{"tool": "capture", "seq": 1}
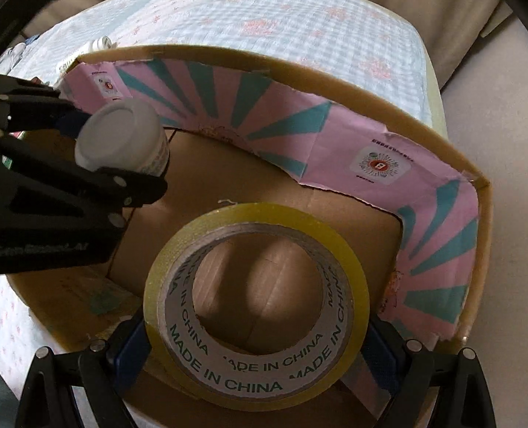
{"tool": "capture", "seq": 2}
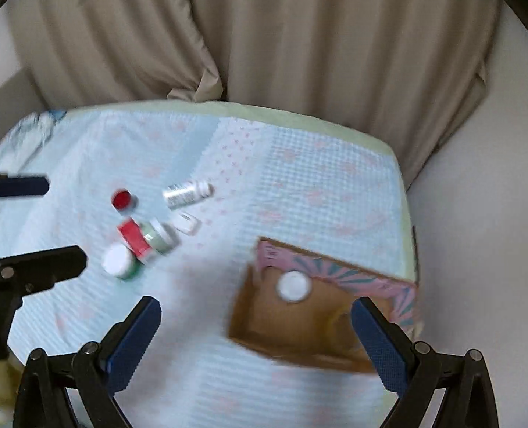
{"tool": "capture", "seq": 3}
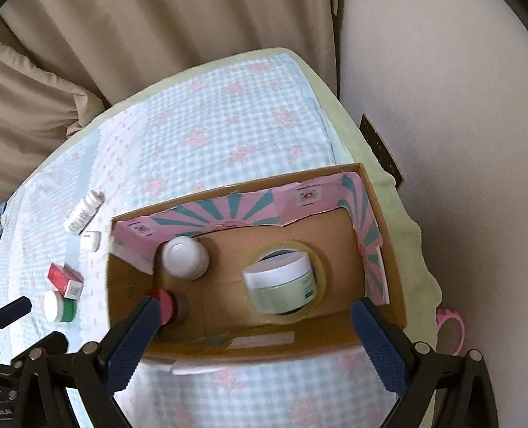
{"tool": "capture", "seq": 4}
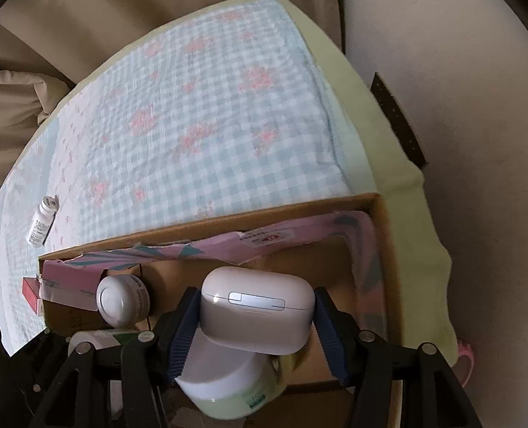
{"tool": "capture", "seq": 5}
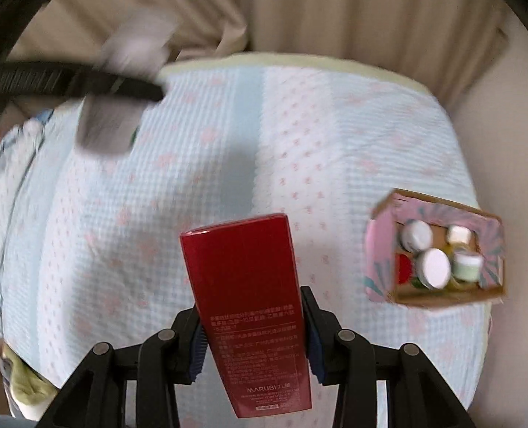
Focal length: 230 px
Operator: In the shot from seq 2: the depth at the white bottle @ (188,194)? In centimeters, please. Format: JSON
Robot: {"estimate_cm": 48.8}
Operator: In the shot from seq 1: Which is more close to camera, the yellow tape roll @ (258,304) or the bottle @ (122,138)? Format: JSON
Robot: {"estimate": "bottle"}
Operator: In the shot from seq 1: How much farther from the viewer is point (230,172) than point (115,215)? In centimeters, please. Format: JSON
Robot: {"estimate_cm": 10.6}
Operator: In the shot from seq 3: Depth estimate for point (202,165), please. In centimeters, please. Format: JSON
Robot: {"estimate_cm": 37.0}
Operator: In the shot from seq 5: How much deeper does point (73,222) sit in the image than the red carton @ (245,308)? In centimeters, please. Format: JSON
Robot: {"estimate_cm": 32.4}
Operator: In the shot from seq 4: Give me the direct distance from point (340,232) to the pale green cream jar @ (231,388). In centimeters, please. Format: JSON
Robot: {"estimate_cm": 12.5}
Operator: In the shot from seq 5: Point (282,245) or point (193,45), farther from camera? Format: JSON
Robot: {"estimate": "point (193,45)"}
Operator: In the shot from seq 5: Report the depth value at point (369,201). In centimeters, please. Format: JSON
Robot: {"estimate_cm": 40.0}
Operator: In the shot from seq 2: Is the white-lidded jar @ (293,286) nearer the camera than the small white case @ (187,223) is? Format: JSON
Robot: {"estimate": true}
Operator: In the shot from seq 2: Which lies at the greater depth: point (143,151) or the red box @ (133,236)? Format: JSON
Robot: {"estimate": "point (143,151)"}
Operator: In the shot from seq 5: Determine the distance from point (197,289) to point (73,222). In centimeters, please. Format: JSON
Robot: {"estimate_cm": 54.2}
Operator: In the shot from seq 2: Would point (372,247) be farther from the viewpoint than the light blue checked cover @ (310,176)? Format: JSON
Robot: {"estimate": false}
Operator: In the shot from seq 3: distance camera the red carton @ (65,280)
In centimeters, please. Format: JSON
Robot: {"estimate_cm": 30.5}
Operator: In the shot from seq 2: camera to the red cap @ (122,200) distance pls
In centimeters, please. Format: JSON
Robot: {"estimate_cm": 47.6}
